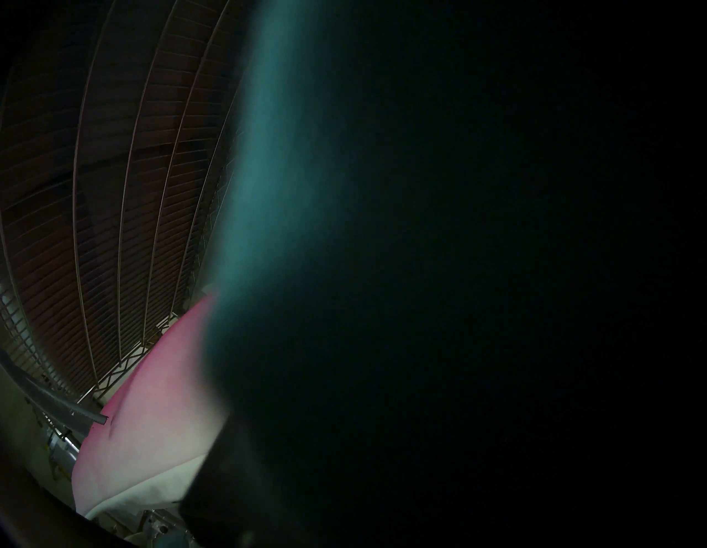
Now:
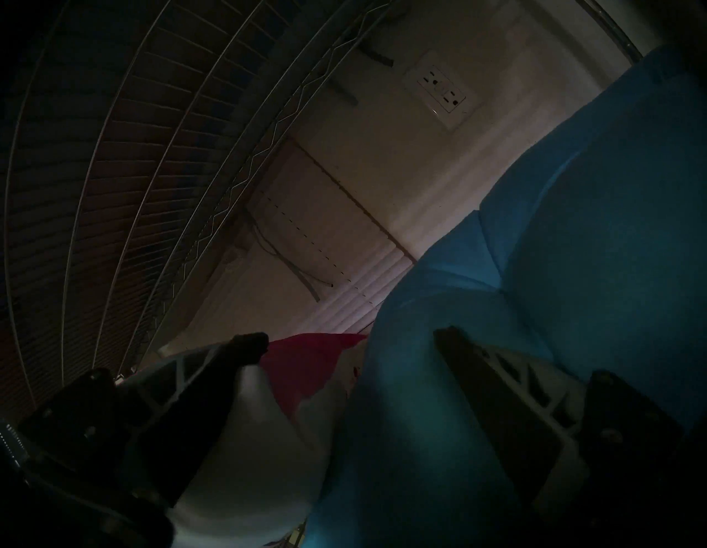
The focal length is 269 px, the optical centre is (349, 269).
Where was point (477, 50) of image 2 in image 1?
out of view
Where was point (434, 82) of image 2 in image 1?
out of view
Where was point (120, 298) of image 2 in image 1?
[161, 218]
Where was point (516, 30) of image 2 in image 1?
out of view
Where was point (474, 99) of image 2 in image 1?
out of view
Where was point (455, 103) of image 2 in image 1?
out of view
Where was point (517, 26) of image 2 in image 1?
out of view
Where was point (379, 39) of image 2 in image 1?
out of view
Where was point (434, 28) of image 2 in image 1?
out of view
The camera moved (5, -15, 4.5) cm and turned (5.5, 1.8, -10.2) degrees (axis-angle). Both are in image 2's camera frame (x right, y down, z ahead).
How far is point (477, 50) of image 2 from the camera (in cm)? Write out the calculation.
In image 1: out of view, so can't triangulate
Depth ≈ 34.4 cm
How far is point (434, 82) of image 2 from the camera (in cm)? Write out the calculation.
In image 1: out of view, so can't triangulate
Depth ≈ 37.1 cm
